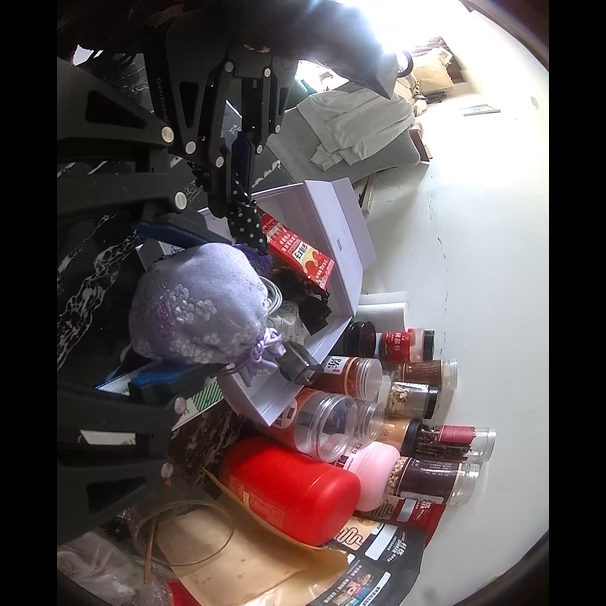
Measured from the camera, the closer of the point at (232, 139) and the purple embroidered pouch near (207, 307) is the purple embroidered pouch near (207, 307).
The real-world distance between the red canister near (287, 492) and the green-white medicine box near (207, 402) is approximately 122 millimeters.
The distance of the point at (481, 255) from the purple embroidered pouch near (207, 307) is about 652 millimeters.
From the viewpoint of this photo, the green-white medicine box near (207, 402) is 165 millimeters away.
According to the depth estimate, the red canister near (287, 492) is 169 millimeters from the camera.
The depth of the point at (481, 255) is 439 millimeters.
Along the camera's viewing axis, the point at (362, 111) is 626 millimeters out.
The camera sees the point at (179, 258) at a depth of 91 millimeters.
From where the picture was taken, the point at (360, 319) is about 401 millimeters away.
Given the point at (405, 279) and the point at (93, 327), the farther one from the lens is the point at (405, 279).
